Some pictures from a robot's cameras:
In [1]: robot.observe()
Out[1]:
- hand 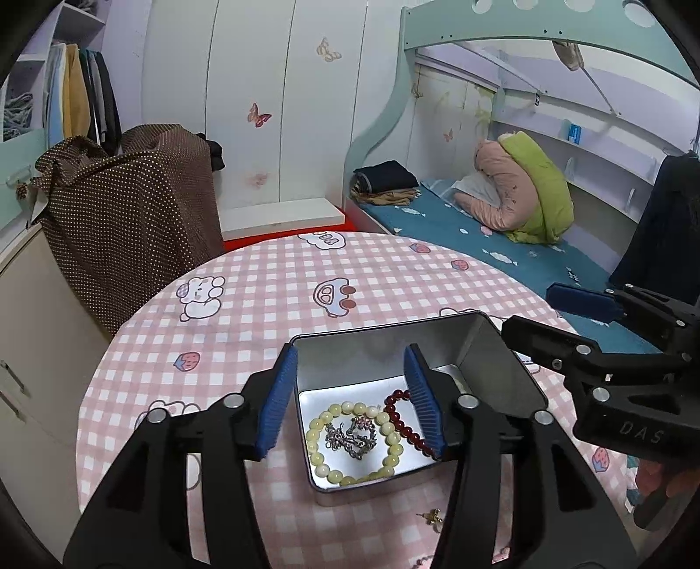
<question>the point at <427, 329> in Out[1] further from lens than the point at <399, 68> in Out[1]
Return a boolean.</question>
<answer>false</answer>
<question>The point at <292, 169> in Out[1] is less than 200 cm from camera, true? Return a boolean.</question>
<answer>true</answer>
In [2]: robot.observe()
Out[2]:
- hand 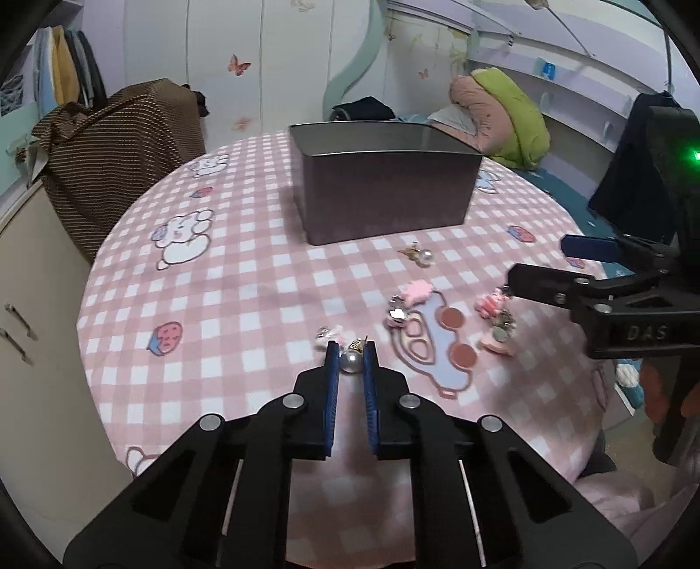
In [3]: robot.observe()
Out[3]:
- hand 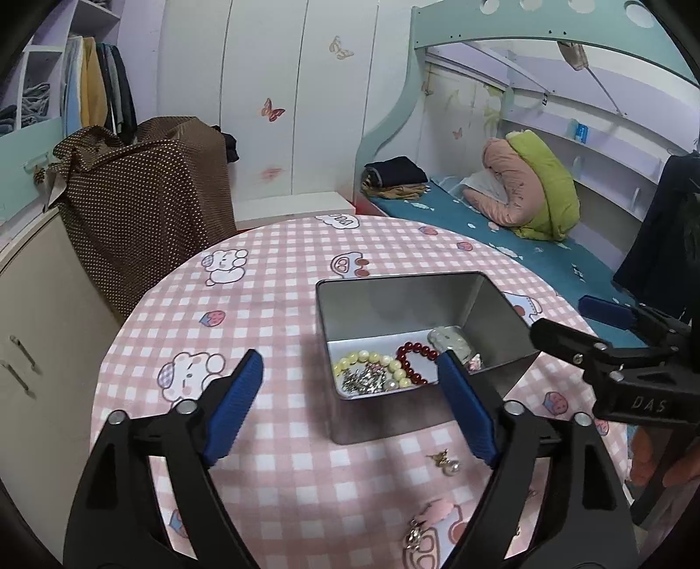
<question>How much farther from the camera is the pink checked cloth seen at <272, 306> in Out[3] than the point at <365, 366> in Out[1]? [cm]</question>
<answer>7.1 cm</answer>
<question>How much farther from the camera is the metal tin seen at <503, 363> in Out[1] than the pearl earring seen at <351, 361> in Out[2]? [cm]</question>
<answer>3.9 cm</answer>
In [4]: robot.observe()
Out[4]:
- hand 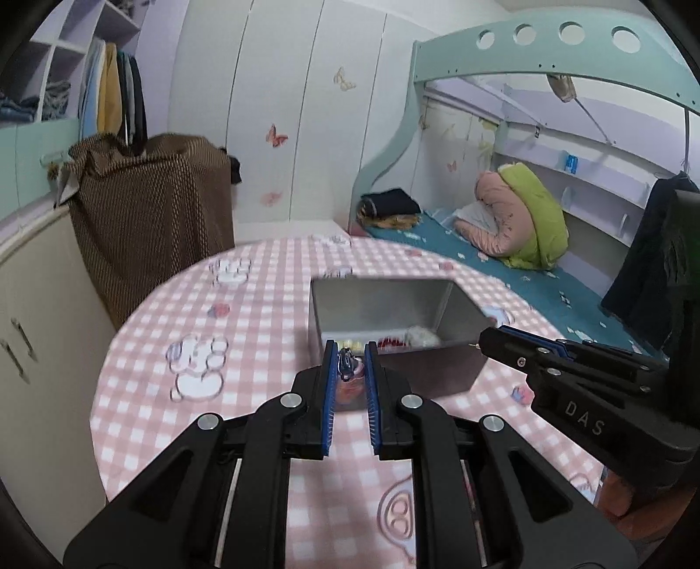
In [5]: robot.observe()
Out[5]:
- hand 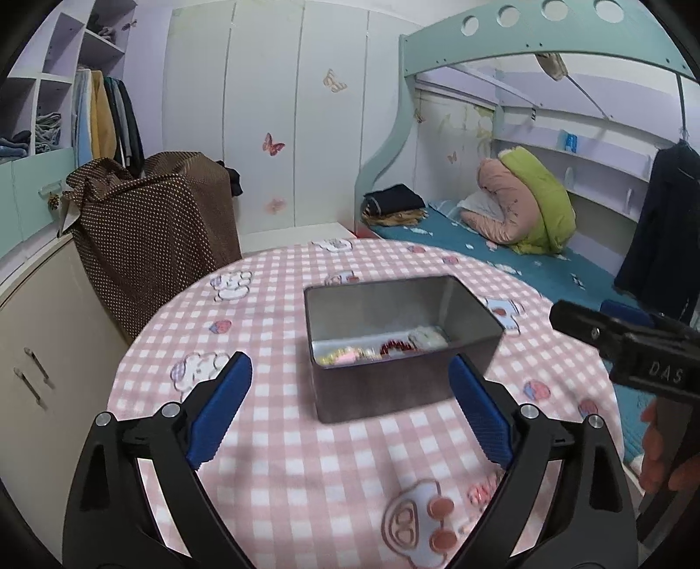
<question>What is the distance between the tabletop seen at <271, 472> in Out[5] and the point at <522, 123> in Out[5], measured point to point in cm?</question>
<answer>226.1 cm</answer>
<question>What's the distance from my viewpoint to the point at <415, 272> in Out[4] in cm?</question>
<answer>41.8 cm</answer>
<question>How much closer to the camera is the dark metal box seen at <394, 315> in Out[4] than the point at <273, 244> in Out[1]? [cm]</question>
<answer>11.2 cm</answer>
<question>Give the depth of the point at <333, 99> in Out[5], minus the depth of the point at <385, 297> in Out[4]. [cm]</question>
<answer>100.5 cm</answer>
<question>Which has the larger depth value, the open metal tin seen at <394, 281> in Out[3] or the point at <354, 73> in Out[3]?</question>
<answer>the point at <354, 73> in Out[3]</answer>
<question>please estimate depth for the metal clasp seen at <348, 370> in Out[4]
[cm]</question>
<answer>12.3 cm</answer>
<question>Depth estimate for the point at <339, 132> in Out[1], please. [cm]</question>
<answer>132.2 cm</answer>
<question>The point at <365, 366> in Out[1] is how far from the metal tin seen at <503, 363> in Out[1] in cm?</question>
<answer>10.2 cm</answer>
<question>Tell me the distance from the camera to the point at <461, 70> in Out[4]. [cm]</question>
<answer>92.2 cm</answer>
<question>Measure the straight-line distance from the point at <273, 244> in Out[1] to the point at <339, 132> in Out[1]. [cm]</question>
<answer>121.1 cm</answer>
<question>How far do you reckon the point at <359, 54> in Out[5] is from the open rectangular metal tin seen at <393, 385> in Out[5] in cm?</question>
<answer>171.5 cm</answer>
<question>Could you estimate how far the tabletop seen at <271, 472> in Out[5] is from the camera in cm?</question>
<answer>14.4 cm</answer>
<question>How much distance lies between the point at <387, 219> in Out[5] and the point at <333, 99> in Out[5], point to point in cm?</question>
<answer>77.2 cm</answer>
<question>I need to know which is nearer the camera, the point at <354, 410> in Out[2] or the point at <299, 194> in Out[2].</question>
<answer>the point at <354, 410> in Out[2]</answer>
